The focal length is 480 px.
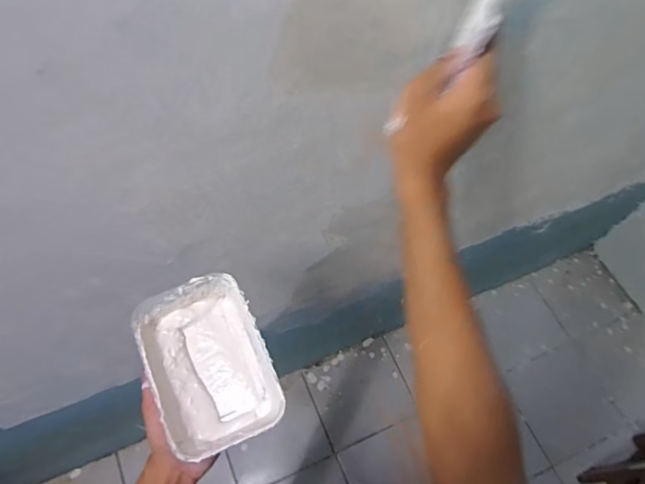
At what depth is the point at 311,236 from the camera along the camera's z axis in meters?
0.755

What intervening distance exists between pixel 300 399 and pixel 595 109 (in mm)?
1061

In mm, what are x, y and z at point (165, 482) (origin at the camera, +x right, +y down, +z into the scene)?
(-156, 239, 479)

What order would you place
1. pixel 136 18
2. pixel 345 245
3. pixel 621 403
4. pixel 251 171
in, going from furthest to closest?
pixel 621 403
pixel 345 245
pixel 251 171
pixel 136 18

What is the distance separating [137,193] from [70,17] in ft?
0.640

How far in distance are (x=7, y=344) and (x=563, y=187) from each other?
1.045m

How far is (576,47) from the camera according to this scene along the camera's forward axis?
58.4 centimetres

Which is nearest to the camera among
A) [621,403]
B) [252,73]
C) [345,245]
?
[252,73]

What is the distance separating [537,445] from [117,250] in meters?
1.411

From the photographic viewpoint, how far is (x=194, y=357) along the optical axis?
531 millimetres

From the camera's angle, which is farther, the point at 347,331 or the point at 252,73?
the point at 347,331

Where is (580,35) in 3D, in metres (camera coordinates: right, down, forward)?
(0.304, -0.243, 0.568)

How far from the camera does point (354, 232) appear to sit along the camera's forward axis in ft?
2.695

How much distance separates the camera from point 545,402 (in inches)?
58.97

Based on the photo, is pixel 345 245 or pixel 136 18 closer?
pixel 136 18

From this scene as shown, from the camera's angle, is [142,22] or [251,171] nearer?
[142,22]

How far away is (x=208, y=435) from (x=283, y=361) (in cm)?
90.4

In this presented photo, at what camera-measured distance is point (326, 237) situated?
0.776 m

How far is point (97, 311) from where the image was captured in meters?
0.647

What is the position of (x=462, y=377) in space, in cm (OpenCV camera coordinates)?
(11.2, 10.9, 38.6)

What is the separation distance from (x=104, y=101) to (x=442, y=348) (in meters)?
0.336

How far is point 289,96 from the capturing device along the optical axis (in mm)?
460

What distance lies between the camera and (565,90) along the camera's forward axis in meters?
0.658
